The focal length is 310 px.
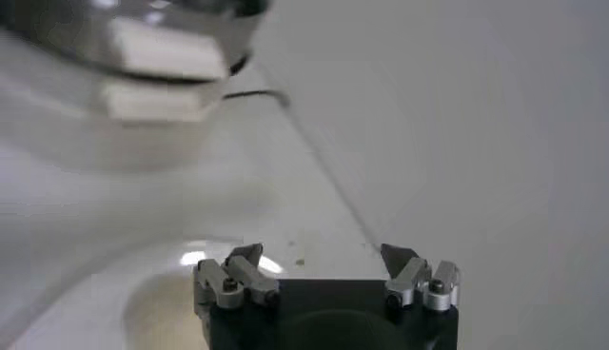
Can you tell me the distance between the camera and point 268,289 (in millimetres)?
145

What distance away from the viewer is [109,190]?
327 mm

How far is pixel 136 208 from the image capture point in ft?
1.084

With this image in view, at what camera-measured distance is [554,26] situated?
337 millimetres

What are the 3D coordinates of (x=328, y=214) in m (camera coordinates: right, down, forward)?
(0.030, 0.056, 0.456)

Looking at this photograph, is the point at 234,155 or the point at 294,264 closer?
the point at 294,264

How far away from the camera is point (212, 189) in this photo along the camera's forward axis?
38.5 centimetres

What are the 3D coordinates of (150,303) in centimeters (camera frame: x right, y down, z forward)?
(-14.7, 11.9, 28.9)

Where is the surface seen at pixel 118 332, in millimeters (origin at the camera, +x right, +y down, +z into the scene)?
(-164, 135, 267)

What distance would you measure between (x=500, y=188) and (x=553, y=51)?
6.47 inches

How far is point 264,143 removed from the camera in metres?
0.465

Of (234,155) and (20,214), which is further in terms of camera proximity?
(234,155)

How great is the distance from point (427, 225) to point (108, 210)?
0.429 m

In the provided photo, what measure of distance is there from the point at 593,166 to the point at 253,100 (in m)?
0.437

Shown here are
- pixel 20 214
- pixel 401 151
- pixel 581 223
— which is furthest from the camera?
pixel 401 151

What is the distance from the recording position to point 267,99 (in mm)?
516

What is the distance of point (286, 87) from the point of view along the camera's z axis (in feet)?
1.819

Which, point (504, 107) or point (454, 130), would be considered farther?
point (454, 130)

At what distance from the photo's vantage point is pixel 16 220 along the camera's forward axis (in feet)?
0.910

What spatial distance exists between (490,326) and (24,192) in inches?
22.22

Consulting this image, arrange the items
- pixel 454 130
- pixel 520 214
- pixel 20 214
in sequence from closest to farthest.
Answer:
1. pixel 20 214
2. pixel 520 214
3. pixel 454 130

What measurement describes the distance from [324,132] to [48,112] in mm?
376

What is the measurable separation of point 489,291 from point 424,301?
13.45 inches
